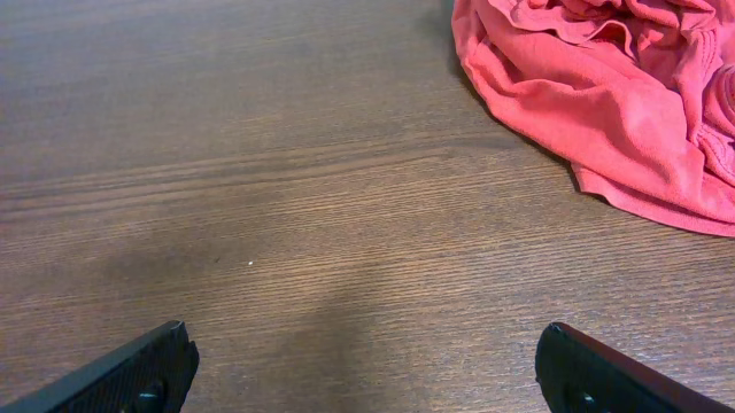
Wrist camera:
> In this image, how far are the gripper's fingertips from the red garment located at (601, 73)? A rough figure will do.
~0.22 meters
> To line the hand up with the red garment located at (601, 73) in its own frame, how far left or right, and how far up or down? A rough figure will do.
right: 0.14 meters; up: 0.05 meters
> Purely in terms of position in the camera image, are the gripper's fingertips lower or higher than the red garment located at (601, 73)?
lower
